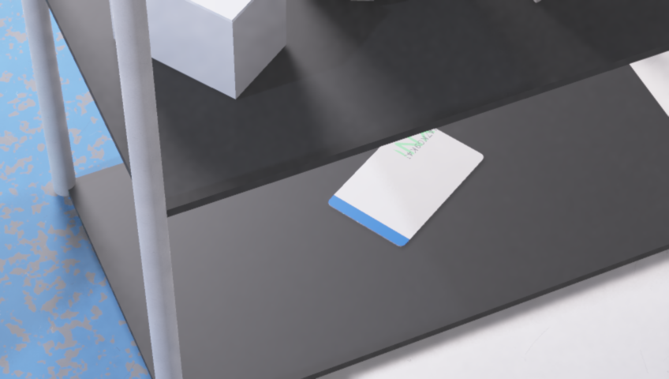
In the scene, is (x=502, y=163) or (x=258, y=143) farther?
(x=502, y=163)

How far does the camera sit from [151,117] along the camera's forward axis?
0.74 m

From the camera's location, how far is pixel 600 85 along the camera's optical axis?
3.595ft

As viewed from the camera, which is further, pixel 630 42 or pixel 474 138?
pixel 474 138

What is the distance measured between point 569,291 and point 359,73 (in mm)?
221

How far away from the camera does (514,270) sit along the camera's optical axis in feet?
3.30

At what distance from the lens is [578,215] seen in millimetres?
1031

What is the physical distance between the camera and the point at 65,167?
102.3cm

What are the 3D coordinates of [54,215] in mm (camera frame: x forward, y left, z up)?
(1032, 163, -15)

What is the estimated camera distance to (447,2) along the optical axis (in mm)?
888

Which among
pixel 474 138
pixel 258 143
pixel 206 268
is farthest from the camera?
pixel 474 138

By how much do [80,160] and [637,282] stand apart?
1.099 feet

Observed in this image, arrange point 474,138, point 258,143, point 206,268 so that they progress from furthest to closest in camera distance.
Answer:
point 474,138 > point 206,268 > point 258,143

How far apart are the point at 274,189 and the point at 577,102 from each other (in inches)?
7.78

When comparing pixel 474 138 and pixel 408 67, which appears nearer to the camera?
pixel 408 67

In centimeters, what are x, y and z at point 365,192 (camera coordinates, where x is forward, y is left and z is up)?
(103.8, -1.8, -0.2)

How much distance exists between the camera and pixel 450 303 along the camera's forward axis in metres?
0.99

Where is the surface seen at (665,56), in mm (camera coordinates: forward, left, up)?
(1120, -209, 84)

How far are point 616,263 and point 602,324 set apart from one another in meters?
0.04

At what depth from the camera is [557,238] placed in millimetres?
1020

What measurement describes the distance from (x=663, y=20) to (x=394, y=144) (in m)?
0.23

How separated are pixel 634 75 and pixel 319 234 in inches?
9.16

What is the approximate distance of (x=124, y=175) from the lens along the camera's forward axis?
1045 millimetres
